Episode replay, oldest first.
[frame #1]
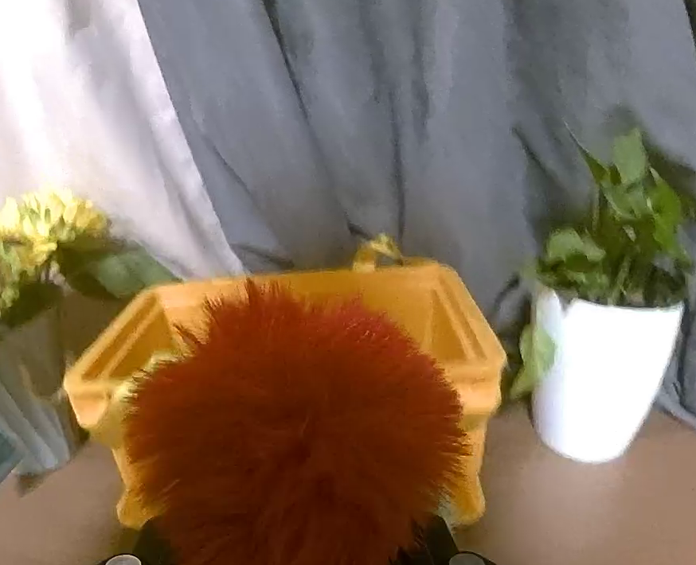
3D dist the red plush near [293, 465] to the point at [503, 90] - 41 centimeters
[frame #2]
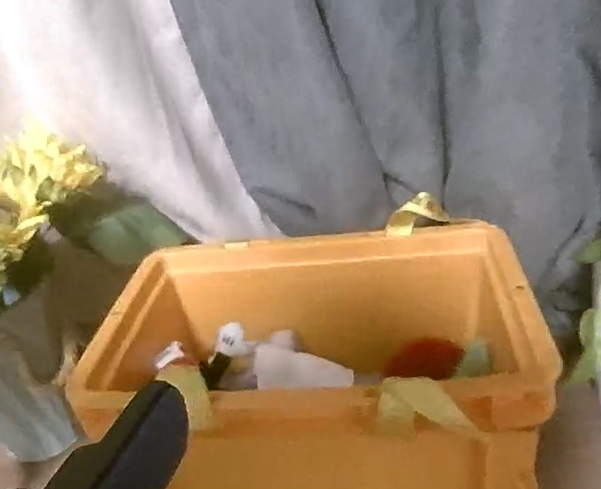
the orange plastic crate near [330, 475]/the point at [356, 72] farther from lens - The point at [356, 72]
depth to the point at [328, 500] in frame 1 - 7 centimeters
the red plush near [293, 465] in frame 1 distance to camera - 8 centimeters
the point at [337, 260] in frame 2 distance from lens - 45 centimeters
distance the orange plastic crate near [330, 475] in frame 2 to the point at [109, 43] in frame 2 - 37 centimeters
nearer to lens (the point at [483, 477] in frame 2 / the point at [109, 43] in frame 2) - The point at [483, 477] in frame 2
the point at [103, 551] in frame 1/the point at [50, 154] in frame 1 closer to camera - The point at [103, 551] in frame 1
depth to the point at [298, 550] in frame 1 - 7 centimeters
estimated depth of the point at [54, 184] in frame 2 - 41 centimeters
